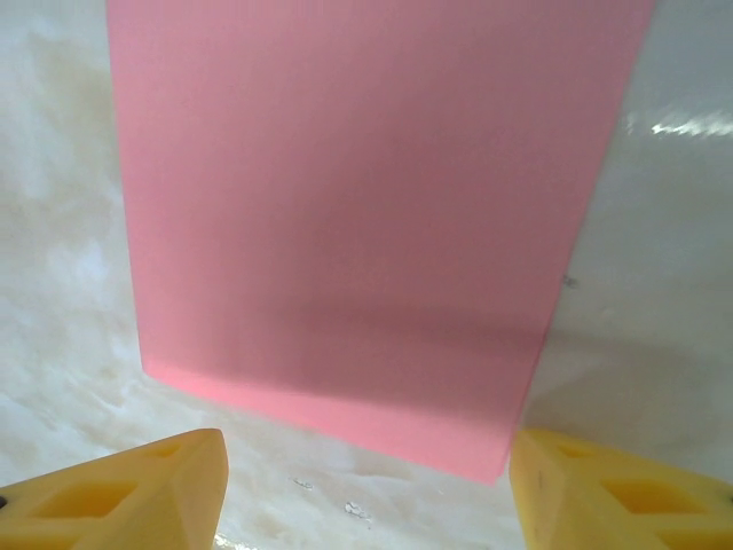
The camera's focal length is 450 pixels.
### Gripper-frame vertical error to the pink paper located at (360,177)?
It's 2.1 inches up in the gripper's frame.

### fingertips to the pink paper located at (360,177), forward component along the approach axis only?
About 0.6 inches, forward only.

